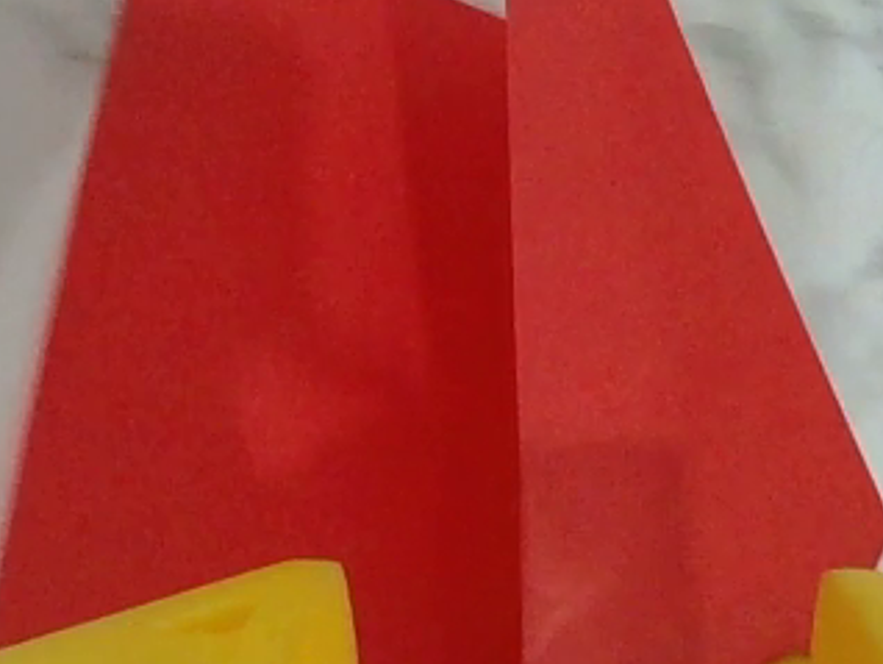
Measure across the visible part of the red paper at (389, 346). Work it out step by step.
Real span ≈ 10.4 cm
Edge pixels: (65, 276), (854, 447)
Span in pixels = √((854 − 65)² + (447 − 276)²) = 807 px
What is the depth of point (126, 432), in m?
0.145
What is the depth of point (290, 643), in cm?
7.6
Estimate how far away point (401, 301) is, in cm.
17.9
